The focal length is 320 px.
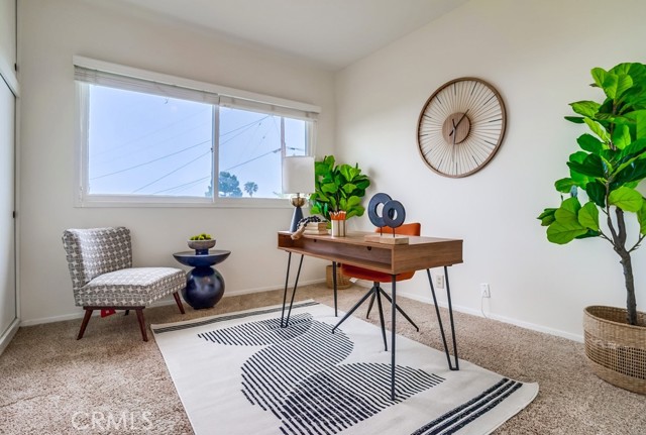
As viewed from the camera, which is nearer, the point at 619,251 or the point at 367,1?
the point at 619,251

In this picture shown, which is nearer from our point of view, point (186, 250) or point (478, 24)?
point (478, 24)

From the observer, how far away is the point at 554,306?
7.62 feet

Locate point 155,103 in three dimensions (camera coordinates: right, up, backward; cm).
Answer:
(-164, 112, -312)

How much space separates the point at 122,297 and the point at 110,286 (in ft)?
0.37

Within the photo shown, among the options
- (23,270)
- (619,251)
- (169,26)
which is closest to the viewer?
(619,251)

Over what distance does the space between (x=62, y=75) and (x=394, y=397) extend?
3.44 metres

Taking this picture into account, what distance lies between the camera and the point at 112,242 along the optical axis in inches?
105

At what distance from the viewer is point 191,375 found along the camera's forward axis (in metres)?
1.75

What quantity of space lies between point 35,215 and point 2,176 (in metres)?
0.52

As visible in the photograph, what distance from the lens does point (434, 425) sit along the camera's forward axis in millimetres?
1325

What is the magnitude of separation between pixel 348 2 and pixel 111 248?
292 cm

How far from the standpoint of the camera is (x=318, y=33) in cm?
330

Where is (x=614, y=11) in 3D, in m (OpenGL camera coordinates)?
(1.86, 1.31, -2.04)

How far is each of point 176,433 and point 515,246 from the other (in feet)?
8.30

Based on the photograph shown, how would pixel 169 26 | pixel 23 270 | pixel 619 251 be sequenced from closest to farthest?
pixel 619 251 < pixel 23 270 < pixel 169 26

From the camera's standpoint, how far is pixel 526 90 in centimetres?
244

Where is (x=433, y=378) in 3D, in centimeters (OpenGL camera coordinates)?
(59, -86, -170)

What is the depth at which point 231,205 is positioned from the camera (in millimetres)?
3484

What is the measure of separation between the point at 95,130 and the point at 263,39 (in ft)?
6.15

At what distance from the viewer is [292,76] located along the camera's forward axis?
12.8 feet

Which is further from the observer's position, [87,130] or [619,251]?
[87,130]

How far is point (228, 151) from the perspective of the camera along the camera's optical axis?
3.52 metres
